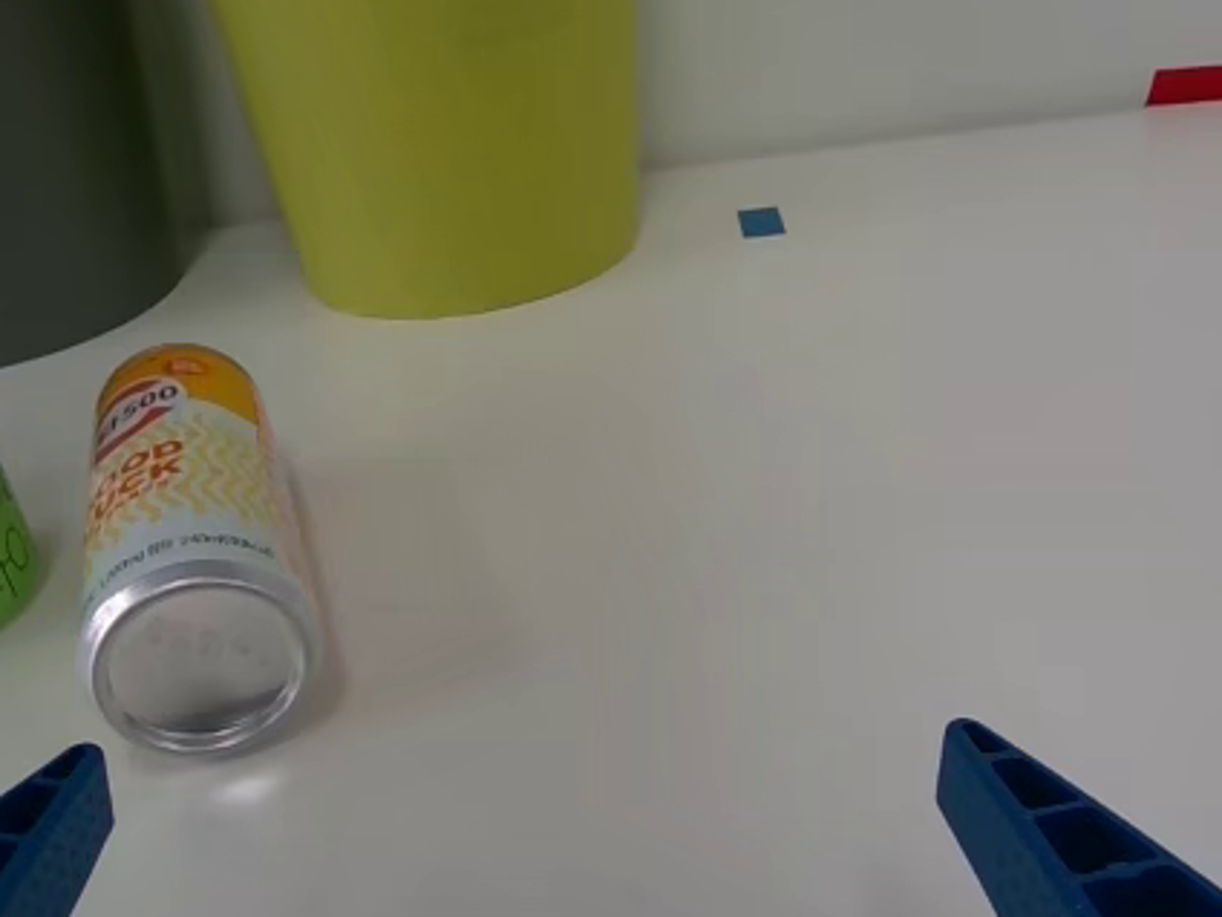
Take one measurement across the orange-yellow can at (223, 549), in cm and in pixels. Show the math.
Actual span ≈ 4.8 cm
Endpoints: (87, 549), (301, 549)
Span in the image = 301 - 87 = 214 px
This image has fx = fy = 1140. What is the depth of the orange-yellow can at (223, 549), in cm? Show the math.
Depth = focal length × actual span / span in the image = 1140 × 4.8 / 214 = 25.6 cm
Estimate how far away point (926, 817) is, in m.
0.217
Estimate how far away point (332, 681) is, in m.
0.277
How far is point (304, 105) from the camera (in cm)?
43.6
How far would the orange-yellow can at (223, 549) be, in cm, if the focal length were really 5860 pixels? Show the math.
Depth = focal length × actual span / span in the image = 5860 × 4.8 / 214 = 131.4 cm
